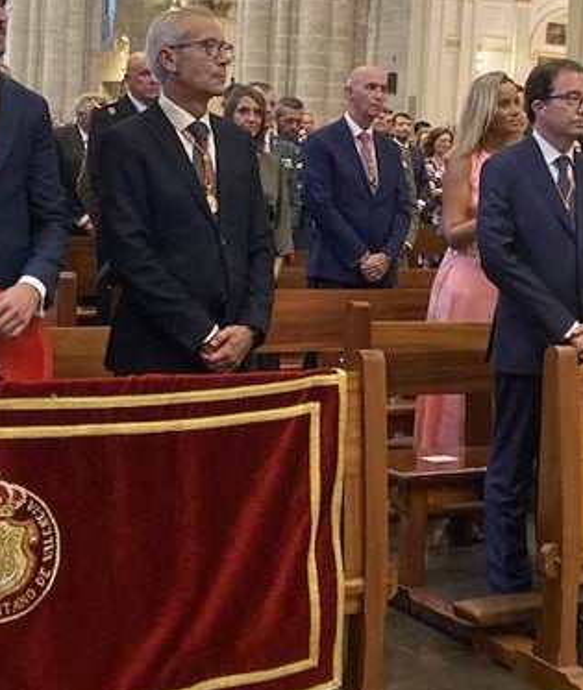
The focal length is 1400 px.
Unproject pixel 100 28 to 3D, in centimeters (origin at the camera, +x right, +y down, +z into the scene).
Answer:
(-413, -684, 2977)

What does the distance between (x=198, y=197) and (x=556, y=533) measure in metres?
1.36

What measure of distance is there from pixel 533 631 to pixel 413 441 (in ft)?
5.08

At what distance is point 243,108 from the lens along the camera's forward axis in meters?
6.96

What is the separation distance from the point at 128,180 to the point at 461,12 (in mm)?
20765

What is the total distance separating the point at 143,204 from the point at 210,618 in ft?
3.68

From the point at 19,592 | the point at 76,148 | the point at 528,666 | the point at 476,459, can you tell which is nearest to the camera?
the point at 19,592

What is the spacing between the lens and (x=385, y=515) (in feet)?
12.0

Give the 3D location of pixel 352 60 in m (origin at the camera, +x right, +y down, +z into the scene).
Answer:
(0.63, -2.93, 14.26)

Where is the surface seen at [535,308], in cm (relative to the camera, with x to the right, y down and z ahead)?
(72, -11, 419)

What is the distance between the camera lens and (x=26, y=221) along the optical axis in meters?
3.76

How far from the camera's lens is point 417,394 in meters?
4.82

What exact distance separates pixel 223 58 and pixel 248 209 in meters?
0.45

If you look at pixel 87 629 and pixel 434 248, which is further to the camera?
pixel 434 248

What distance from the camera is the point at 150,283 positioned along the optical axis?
3.75 meters

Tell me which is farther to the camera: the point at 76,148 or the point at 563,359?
the point at 76,148

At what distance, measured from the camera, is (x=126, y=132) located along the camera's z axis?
3.80m

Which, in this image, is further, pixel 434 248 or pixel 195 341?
pixel 434 248

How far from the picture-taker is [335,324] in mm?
5362

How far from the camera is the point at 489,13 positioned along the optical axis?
24.0 metres

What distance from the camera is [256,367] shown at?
4.59 metres

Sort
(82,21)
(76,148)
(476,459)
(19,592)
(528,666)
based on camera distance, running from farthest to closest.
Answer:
(82,21), (76,148), (476,459), (528,666), (19,592)

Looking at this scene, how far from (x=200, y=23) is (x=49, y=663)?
1.69m
